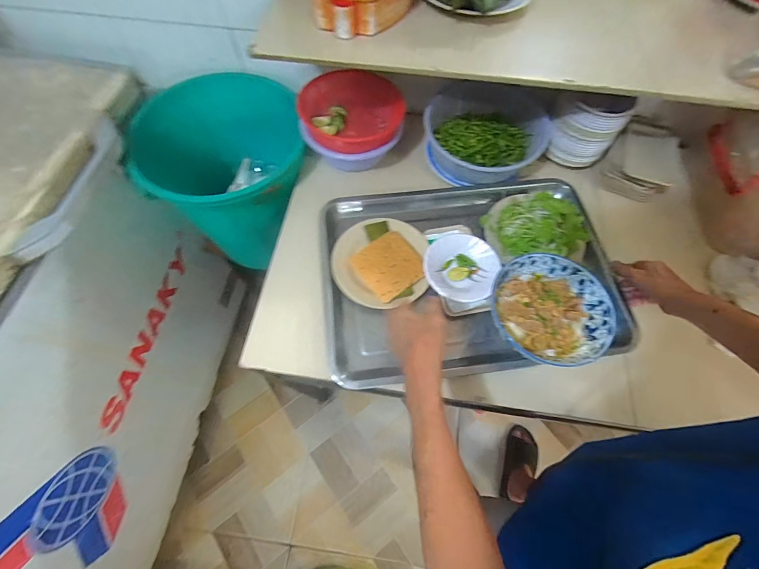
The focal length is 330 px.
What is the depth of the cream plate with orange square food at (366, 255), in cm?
54.9
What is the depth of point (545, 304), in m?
0.46
